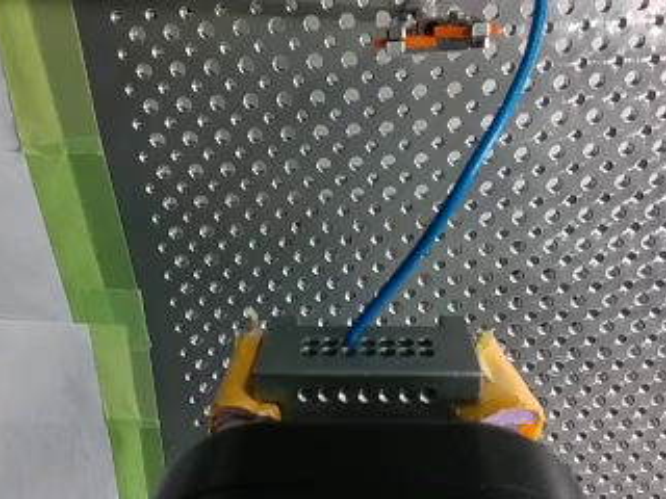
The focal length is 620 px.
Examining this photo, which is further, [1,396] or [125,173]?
[1,396]

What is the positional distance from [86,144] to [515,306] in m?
0.29

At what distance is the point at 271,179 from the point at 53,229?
0.15 m

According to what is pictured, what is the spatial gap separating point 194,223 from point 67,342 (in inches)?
5.35

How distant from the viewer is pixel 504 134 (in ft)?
1.21

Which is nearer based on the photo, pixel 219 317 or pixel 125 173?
pixel 125 173

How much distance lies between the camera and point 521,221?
0.39 meters

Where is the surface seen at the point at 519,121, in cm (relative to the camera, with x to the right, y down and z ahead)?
(11.0, -7.6, 36.9)

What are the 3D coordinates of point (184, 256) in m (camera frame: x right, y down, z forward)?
(-0.099, 0.005, 0.421)

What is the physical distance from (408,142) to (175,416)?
0.26 meters

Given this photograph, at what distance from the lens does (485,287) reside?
1.341ft

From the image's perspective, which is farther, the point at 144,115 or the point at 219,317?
the point at 219,317

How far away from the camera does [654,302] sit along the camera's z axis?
40.3cm

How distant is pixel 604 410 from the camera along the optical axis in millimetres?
437

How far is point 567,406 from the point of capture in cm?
43.9

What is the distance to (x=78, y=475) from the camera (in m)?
0.50

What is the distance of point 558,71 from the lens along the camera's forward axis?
354mm
